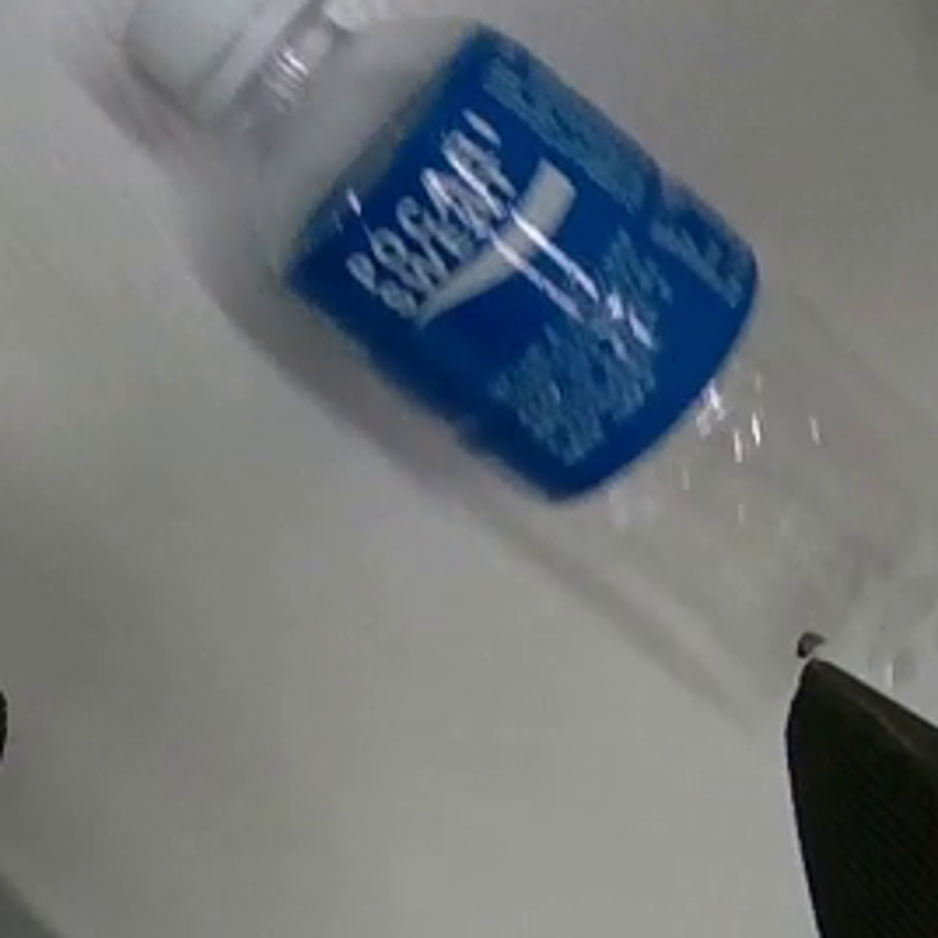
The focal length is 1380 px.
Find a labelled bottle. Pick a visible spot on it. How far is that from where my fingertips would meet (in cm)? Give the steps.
Where the fingertips would meet: at (387, 692), depth ≈ 14.9 cm
Labelled bottle: at (698, 456), depth ≈ 30.5 cm
Forward = object depth - fingertip depth = 30.5 - 14.9 = 15.6 cm
Right of the fingertips ≈ 6.2 cm
Down from the fingertips ≈ -3.5 cm
Straight-line distance = √(forward² + right² + down²) = √(15.6² + 6.2² + (-3.5)²) = 17.1 cm
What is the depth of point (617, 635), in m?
0.317
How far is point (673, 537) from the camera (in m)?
0.310
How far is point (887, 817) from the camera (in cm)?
11.6
